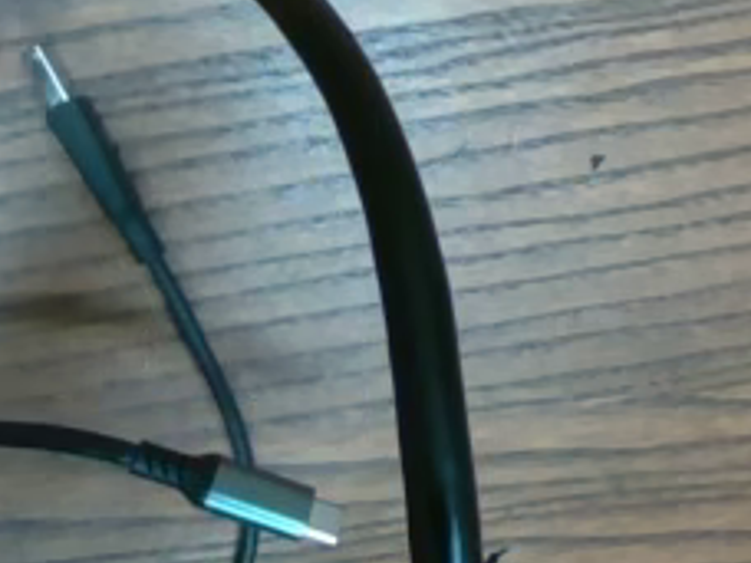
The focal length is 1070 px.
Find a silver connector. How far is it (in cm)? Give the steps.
Pixel: (251, 495)
Opposite edges: (211, 483), (342, 526)
Span in pixels = √((342 - 211)² + (526 - 483)²) = 138 px
True span ≈ 3.2 cm
Depth = focal length · true span / span in pixels = 1070 · 3.2 / 138 = 24.8 cm
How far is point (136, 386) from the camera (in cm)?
23.8
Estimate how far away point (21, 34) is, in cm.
22.7
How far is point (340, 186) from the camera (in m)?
0.246
